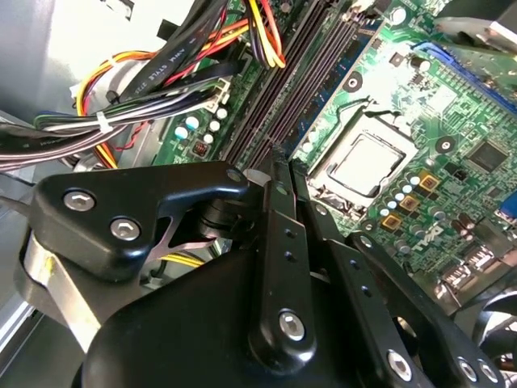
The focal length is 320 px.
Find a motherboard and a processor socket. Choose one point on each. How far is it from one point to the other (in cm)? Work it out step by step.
Motherboard: at (396, 113), depth: about 18.9 cm
Processor socket: at (370, 151), depth: about 19.8 cm
Gap in the image plane: about 2.5 cm
Depth gap = 19.8 - 18.9 = 0.9 cm
Total distance = sqrt(gap in the image plane^2 + depth gap^2) = sqrt(2.5^2 + 0.9^2) = 2.7 cm
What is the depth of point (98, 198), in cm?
7.5
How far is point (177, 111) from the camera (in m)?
0.14
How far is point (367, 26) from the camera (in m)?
0.16
